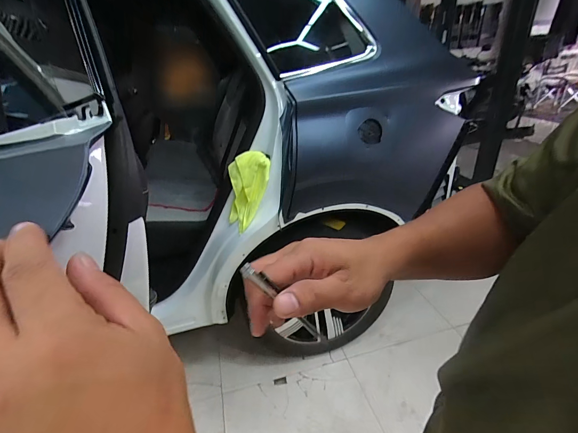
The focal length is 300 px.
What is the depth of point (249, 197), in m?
1.041
